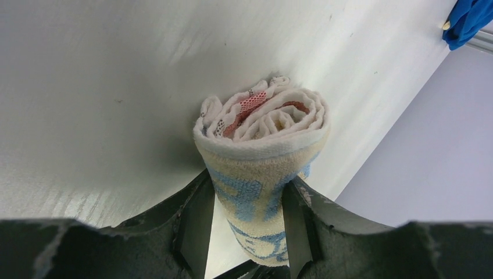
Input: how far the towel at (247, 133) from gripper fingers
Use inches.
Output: Close to 1.3in.
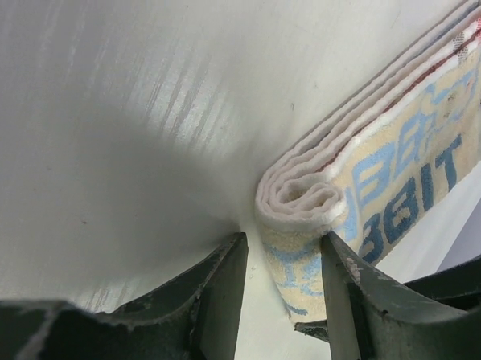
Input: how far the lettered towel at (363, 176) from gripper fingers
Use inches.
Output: Close to 2.2in.
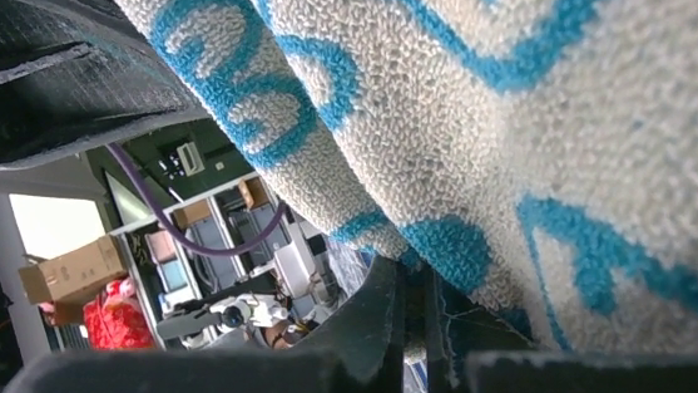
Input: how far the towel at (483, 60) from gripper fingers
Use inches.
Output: Close to 3.2in.
